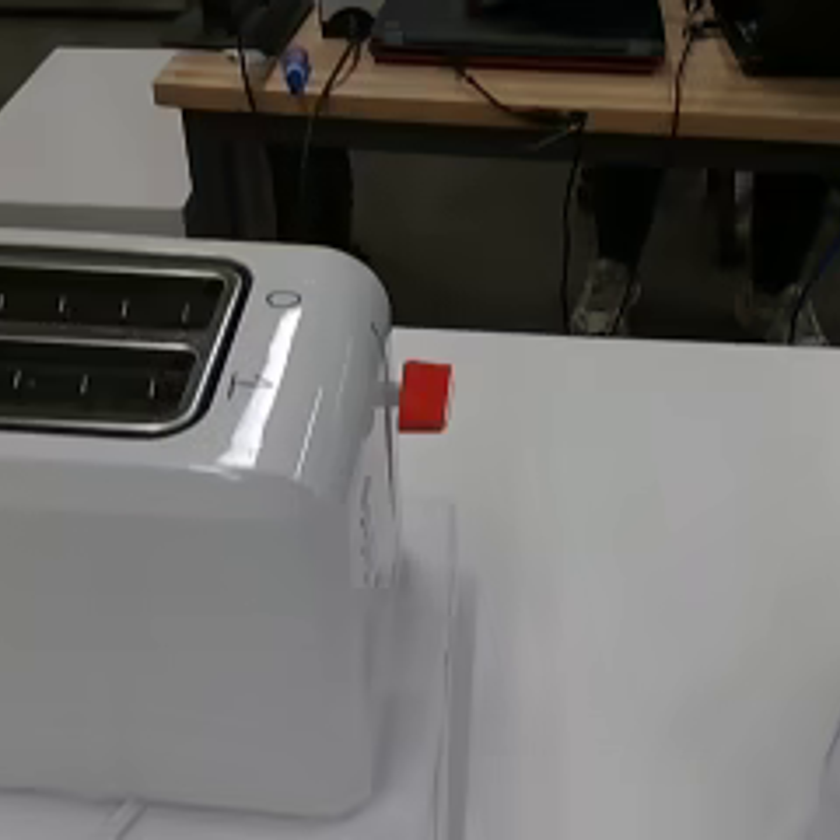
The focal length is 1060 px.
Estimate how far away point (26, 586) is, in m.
0.374
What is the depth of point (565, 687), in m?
0.546
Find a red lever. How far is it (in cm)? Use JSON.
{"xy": [428, 383], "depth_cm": 42.3}
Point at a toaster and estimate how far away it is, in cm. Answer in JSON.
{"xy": [103, 526], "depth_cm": 35.1}
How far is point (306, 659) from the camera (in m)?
0.380
